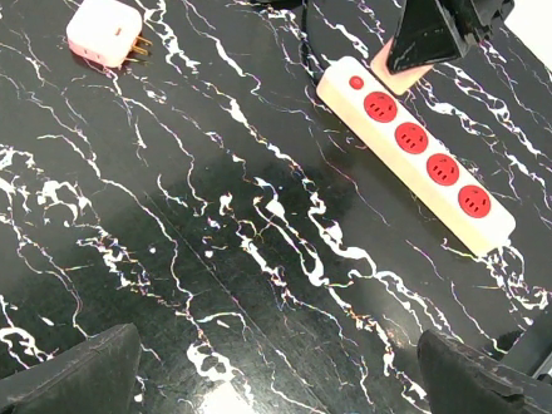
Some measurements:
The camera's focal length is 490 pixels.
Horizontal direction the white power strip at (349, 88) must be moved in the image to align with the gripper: left.
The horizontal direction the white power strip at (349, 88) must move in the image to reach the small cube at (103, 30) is left.
